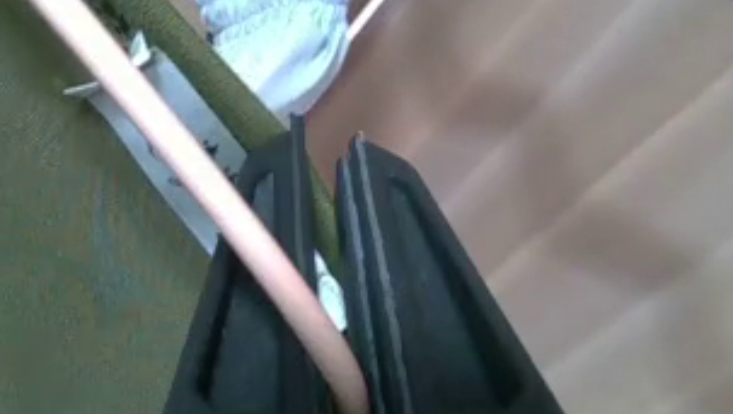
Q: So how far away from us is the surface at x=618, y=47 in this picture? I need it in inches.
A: The surface at x=618, y=47 sits about 25.4 in away.
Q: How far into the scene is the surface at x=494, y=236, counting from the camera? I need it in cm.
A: I'd estimate 77.0 cm.
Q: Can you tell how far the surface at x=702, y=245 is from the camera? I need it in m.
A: 0.693 m or so.
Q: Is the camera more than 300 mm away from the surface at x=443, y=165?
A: Yes
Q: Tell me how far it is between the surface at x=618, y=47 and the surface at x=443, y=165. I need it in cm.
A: Somewhere around 19.0 cm.
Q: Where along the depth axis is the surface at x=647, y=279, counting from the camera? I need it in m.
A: It's 0.728 m away.
